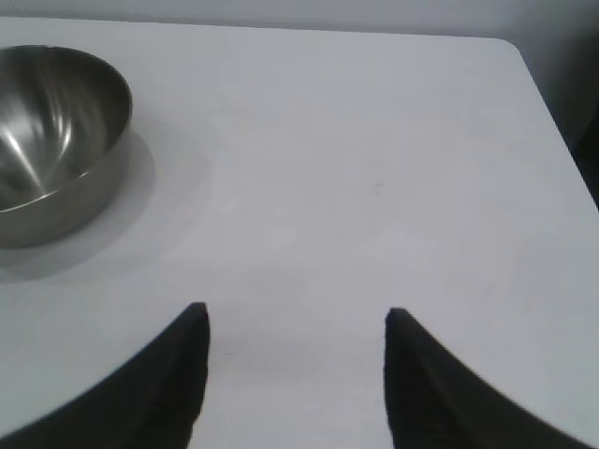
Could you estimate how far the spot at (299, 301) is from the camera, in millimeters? 381 mm
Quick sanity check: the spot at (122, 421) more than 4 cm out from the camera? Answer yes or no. yes
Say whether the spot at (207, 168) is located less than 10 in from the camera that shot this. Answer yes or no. no
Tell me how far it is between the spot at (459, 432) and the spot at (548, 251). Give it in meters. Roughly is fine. 0.39 m
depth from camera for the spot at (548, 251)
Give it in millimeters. 420 mm
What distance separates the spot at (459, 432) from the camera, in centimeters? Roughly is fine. 7 cm
